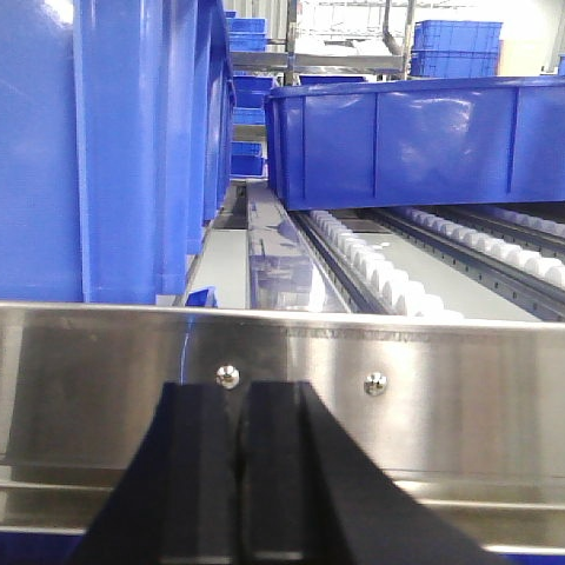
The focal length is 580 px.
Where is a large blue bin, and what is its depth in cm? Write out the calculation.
Pixel: (474, 140)
Endpoints: (437, 80), (442, 202)
Apparent size = √((442 − 437)² + (202 − 80)²) = 122 px
Real size ≈ 16.9 cm
Distance from the camera = focal length × real size / apparent size = 580 × 16.9 / 122 = 80.3 cm
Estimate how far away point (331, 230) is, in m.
0.632
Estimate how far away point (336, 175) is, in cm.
82.7
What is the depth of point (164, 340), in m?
0.226
